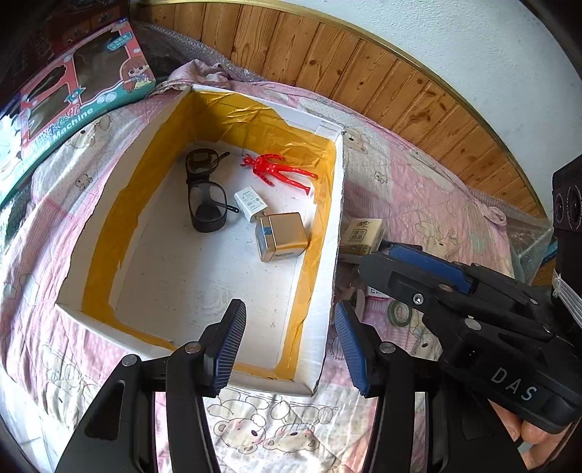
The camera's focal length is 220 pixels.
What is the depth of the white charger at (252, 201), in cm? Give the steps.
Actual span: about 3.2 cm
Opposite edges: (241, 210), (259, 196)
Span in pixels = sqrt((259 - 241)^2 + (210 - 196)^2) = 23 px
Depth = focal length * actual span / span in pixels = 220 * 3.2 / 23 = 30.6 cm
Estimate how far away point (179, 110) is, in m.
0.233
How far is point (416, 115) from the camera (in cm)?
43.3
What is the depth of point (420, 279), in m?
0.090
